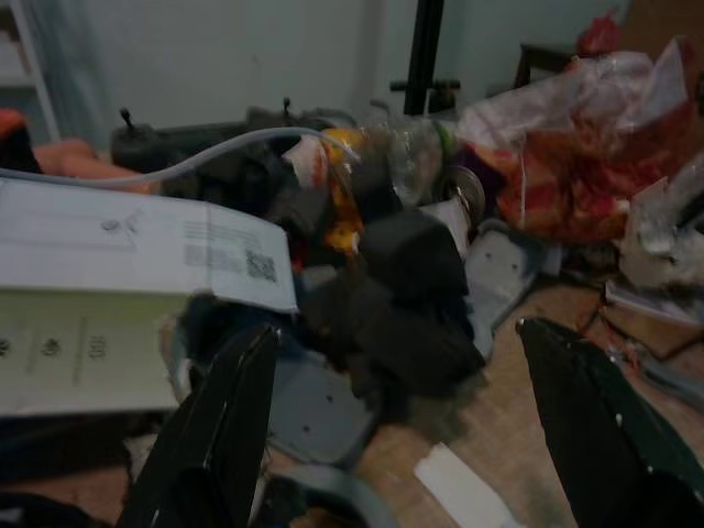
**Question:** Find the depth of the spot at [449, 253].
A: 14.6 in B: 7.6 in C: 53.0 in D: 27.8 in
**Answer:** B

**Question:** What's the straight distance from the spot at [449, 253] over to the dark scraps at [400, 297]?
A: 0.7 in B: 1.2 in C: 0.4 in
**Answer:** B

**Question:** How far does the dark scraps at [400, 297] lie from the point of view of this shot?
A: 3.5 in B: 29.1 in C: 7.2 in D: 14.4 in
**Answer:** C

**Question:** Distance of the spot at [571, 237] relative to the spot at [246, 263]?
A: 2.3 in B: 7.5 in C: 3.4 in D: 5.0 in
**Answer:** B

